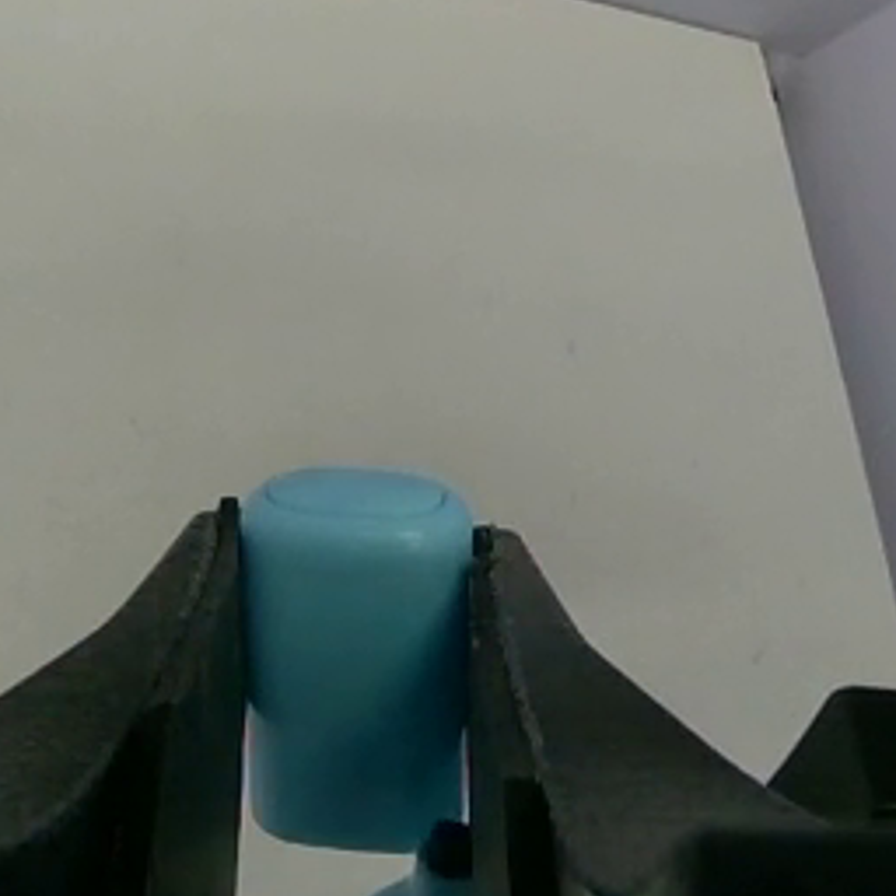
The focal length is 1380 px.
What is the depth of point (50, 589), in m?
0.487
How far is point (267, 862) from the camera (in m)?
0.506
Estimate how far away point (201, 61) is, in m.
0.593
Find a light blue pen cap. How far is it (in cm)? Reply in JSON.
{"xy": [355, 554], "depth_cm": 13.0}
